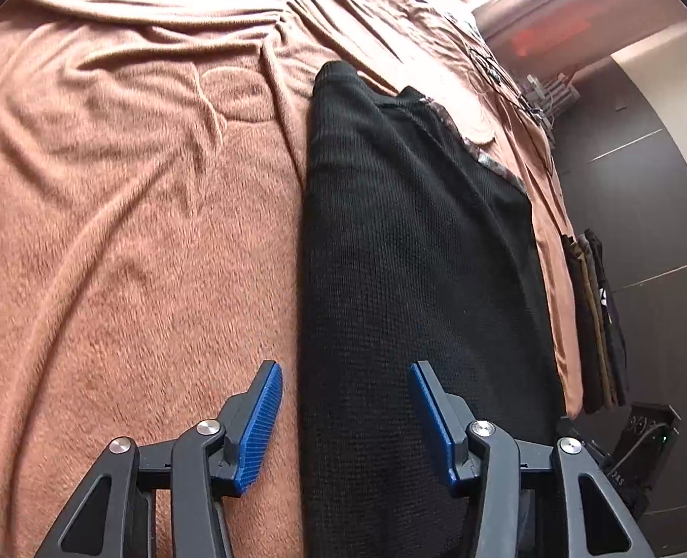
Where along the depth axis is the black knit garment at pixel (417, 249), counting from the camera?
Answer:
About 17.2cm
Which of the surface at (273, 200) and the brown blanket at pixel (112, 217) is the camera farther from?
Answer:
The surface at (273, 200)
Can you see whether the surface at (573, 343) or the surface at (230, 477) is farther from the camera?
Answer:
The surface at (573, 343)
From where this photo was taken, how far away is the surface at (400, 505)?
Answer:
About 11.4cm
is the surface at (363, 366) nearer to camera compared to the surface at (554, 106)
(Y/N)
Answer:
Y
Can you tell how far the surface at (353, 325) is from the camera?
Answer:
About 13.2cm
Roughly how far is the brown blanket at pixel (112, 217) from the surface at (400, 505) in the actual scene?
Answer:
About 17.5cm
